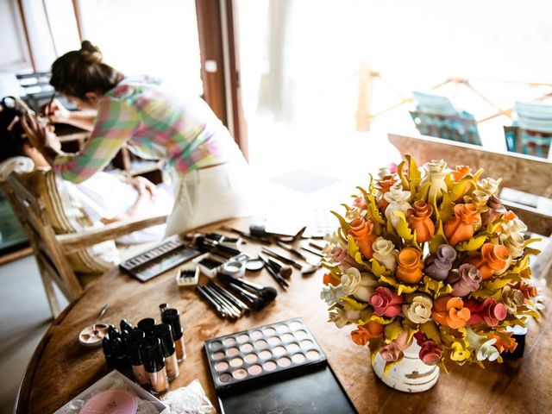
Question: Can the hand, opened 0.2 meters, get around the flower arrangement? Answer yes or no.
Answer: no

Question: Can the hand, opened 0.3 meters, get around the white vase? Answer yes or no.
Answer: yes

Question: Can the hand, opened 0.2 meters, get around the woman standing? Answer yes or no.
Answer: no

Question: Along the viewing direction, how far away is the plaid shirt, in meters? Reply in plain English.
Answer: Maybe 1.77 meters.

Question: Which is nearest the camera out of the woman standing and the makeup brush located at <253, 286>? Reply in plain English.
Answer: It looks like the makeup brush is nearer.

